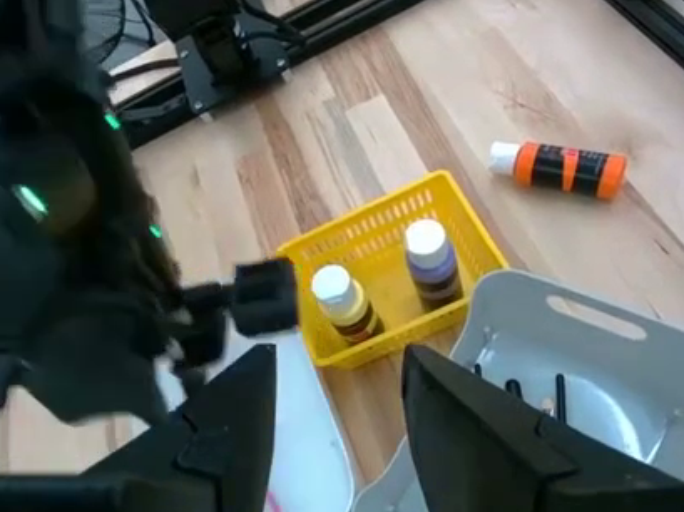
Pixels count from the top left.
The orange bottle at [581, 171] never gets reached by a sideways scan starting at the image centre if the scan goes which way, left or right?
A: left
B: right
A
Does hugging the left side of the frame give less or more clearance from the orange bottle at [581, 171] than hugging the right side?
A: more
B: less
A
